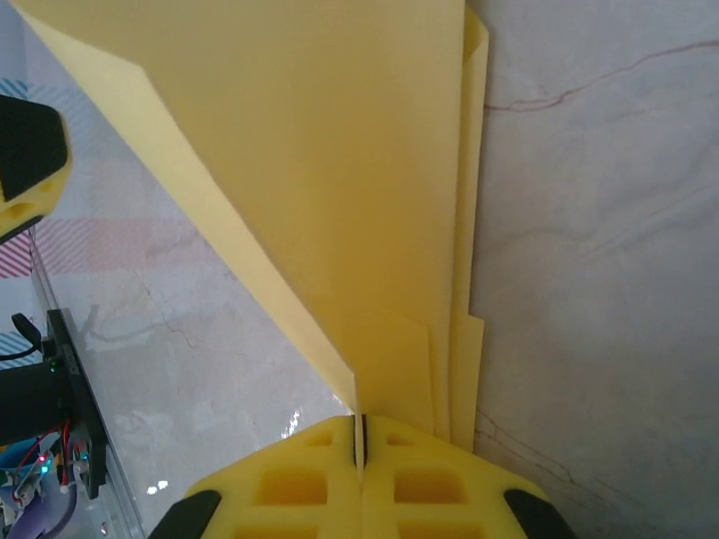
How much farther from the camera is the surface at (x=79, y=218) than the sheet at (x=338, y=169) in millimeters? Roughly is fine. about 255 mm
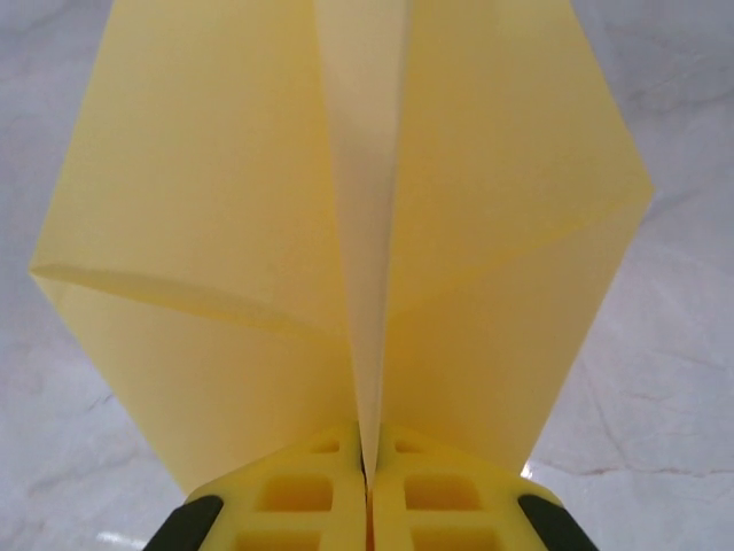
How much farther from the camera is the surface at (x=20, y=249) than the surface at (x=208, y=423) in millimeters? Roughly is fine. about 92 mm
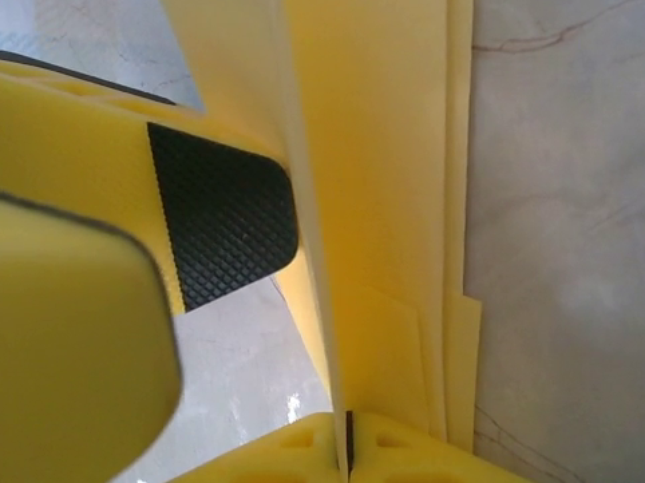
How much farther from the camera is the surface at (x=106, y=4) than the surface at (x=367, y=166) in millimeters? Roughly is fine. about 99 mm
